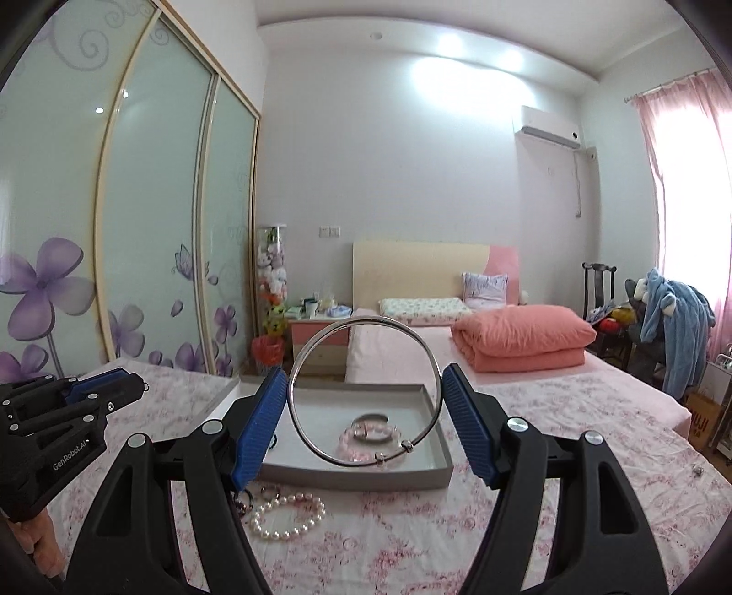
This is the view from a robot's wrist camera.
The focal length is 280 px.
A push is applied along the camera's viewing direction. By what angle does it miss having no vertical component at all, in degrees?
10
